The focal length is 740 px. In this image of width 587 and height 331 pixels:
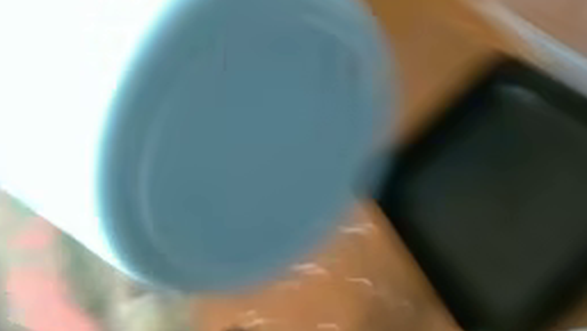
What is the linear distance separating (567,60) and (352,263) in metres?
0.286

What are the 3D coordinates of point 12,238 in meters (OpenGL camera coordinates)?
(-0.394, -0.105, -1.090)

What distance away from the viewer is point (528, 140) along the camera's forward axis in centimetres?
62.8

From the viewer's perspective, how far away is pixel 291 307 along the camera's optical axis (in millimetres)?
721

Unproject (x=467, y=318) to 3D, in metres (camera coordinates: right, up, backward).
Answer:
(0.131, -0.115, -0.545)

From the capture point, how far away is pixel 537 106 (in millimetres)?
648

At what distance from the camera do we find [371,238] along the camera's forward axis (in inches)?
27.58

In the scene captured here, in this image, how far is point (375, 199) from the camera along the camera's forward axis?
72.2 centimetres

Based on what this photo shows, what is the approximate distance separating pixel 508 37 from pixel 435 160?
0.169 m

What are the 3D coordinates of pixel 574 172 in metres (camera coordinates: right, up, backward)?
(0.221, -0.005, -0.563)

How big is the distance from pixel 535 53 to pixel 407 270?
8.67 inches

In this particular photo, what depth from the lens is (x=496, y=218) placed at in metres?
0.592

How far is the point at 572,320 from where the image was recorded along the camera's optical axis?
0.477m

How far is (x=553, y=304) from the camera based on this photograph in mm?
487

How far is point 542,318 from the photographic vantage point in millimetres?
489
